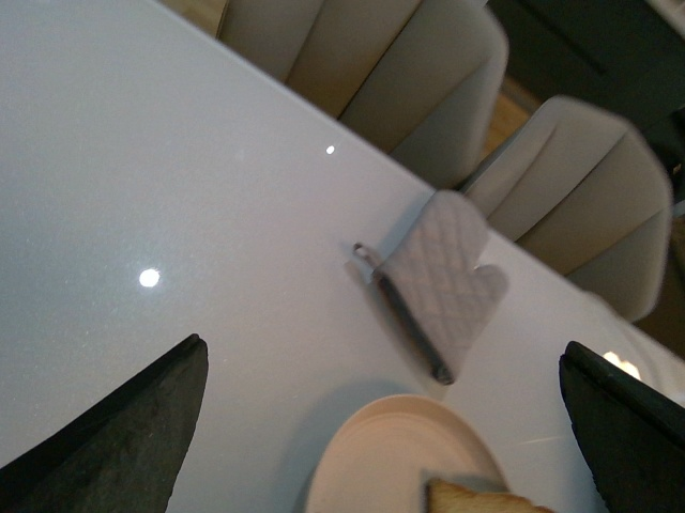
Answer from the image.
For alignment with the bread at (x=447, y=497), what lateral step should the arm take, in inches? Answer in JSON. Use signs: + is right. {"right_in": 3.2}
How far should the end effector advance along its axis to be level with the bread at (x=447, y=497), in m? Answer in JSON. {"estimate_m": 0.136}
